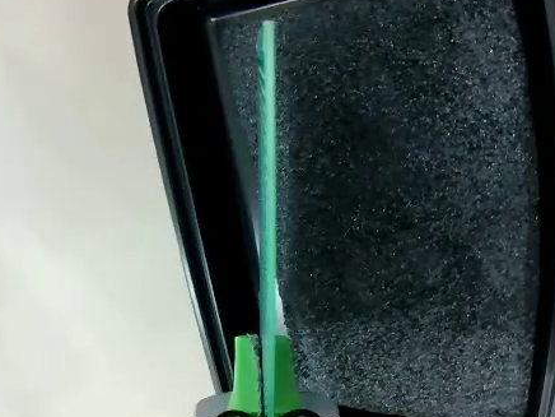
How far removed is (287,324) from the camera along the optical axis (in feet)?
0.583

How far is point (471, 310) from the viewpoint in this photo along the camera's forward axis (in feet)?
0.468

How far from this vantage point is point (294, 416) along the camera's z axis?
102 mm

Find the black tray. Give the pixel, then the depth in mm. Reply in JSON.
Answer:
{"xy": [554, 177], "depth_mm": 111}

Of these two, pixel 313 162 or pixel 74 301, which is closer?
pixel 313 162

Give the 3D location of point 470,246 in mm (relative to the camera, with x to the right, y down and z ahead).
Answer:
(62, 12, 138)

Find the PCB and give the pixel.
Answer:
(267, 177)

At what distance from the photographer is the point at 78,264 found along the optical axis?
0.248 m

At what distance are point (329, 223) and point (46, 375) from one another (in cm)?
29.1

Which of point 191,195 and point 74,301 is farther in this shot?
point 74,301

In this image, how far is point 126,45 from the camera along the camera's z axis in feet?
0.608

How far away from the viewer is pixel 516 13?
110mm

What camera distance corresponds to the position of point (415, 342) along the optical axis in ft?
0.509

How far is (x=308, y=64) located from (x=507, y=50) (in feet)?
0.207

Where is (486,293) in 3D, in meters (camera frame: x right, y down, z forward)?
(0.070, 0.027, 0.139)

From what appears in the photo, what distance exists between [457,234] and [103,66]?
166 millimetres

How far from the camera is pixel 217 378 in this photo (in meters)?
0.179

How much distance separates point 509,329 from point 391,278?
4.6cm

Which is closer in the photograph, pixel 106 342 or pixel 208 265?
pixel 208 265
